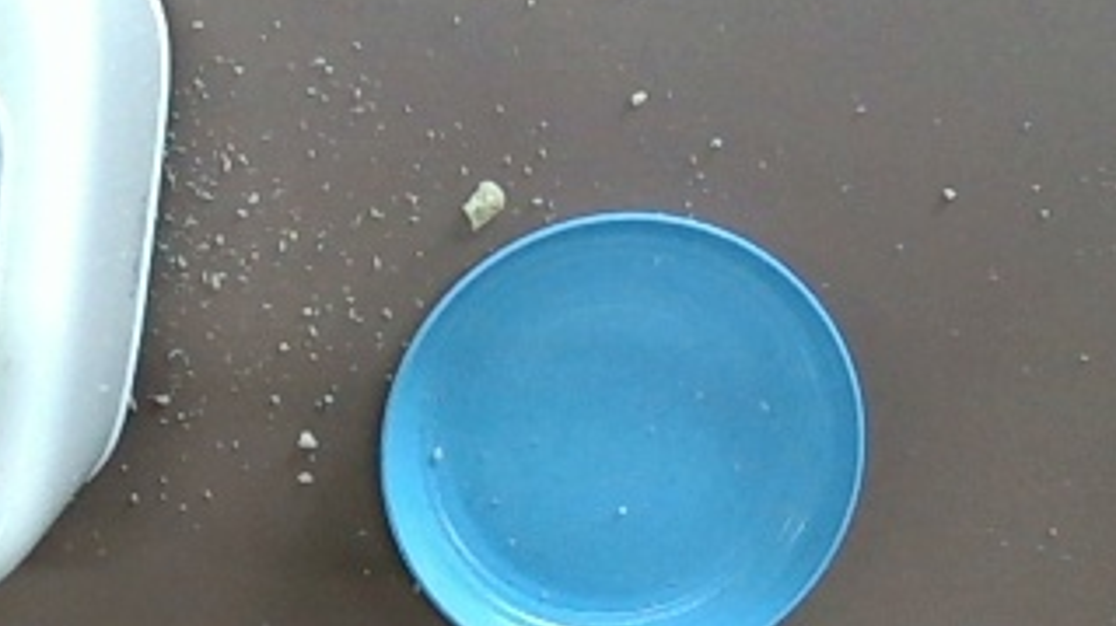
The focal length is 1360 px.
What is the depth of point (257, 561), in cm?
57.6
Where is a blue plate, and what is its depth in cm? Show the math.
Pixel: (627, 410)
Edges: (383, 447), (862, 447)
Size in pixels = 862 - 383 = 479 px
Actual size ≈ 19.7 cm
Depth = focal length * actual size / size in pixels = 1360 * 19.7 / 479 = 55.9 cm
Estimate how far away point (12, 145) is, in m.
0.378
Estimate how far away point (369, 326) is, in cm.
55.8
